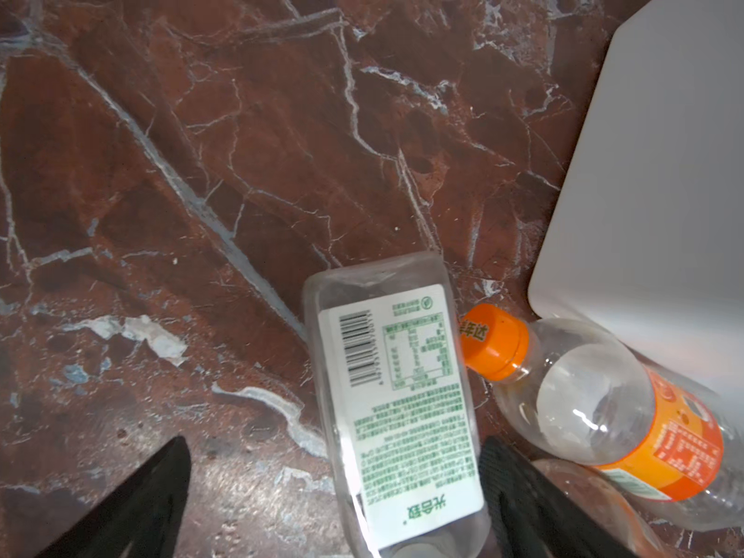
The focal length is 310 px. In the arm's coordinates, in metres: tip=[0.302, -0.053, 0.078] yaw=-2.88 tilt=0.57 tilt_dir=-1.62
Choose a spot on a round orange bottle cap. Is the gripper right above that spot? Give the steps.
Round orange bottle cap: pixel (493, 332)
Going straight down, the gripper lands at: (305, 392)
Error right in the image ≈ 0.079 m
Error up in the image ≈ 0.031 m
Image right, in the arm's axes = (cos(yaw), sin(yaw)) = (cos(-2.88), sin(-2.88)) = (-0.966, -0.259)
Image up, in the arm's axes = (-sin(yaw), cos(yaw)) = (0.259, -0.966)
Move = error right · image right + error up · image up = 0.079 · (-0.966, -0.259) + 0.031 · (0.259, -0.966) = (-0.068, -0.050) m
New position = tip + move = (0.302, -0.053) + (-0.068, -0.050) = (0.234, -0.103) m
Distance to move = √((-0.068)² + (-0.050)²) = 0.084 m
Lined up (within 0.02 m)? 0.084 ≥ 0.02, so no
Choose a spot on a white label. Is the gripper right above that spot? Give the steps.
White label: pixel (407, 440)
Going straight down, the gripper lands at: (305, 392)
Error right in the image ≈ 0.039 m
Error up in the image ≈ -0.010 m
Image right, in the arm's axes = (cos(yaw), sin(yaw)) = (cos(-2.88), sin(-2.88)) = (-0.966, -0.259)
Image up, in the arm's axes = (-sin(yaw), cos(yaw)) = (0.259, -0.966)
Move = error right · image right + error up · image up = 0.039 · (-0.966, -0.259) + (-0.010) · (0.259, -0.966) = (-0.040, 0.000) m
New position = tip + move = (0.302, -0.053) + (-0.040, 0.000) = (0.262, -0.053) m
Distance to move = √((-0.040)² + 0.000²) = 0.040 m
Lined up (within 0.02 m)? 0.040 ≥ 0.02, so no
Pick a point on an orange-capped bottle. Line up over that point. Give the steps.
Orange-capped bottle: pixel (580, 398)
Going straight down, the gripper lands at: (305, 392)
Error right in the image ≈ 0.116 m
Error up in the image ≈ 0.003 m
Image right, in the arm's axes = (cos(yaw), sin(yaw)) = (cos(-2.88), sin(-2.88)) = (-0.966, -0.259)
Image up, in the arm's axes = (-sin(yaw), cos(yaw)) = (0.259, -0.966)
Move = error right · image right + error up · image up = 0.116 · (-0.966, -0.259) + 0.003 · (0.259, -0.966) = (-0.111, -0.033) m
New position = tip + move = (0.302, -0.053) + (-0.111, -0.033) = (0.191, -0.086) m
Distance to move = √((-0.111)² + (-0.033)²) = 0.116 m
Lined up to begin with (within 0.02 m)? 0.116 ≥ 0.02, so no
